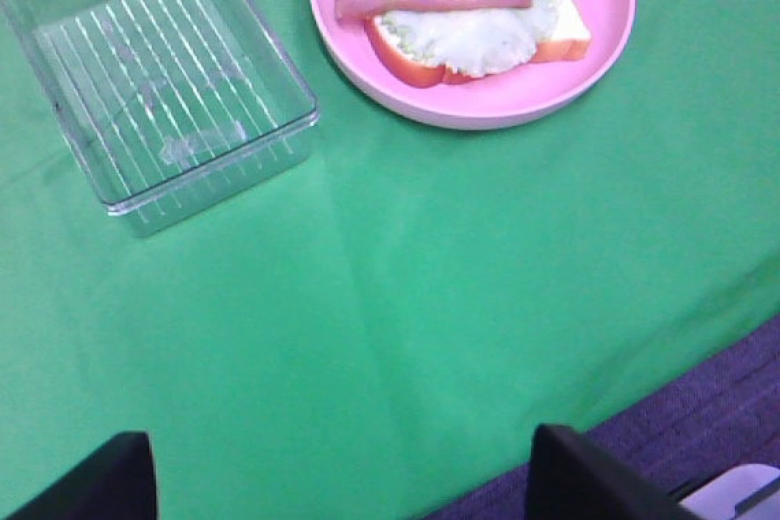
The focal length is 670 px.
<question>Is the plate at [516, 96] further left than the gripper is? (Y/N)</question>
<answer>N</answer>
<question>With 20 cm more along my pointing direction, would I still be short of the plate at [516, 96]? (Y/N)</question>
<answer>Y</answer>
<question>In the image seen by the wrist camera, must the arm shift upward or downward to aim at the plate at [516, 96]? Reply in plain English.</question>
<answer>I'd say up.</answer>
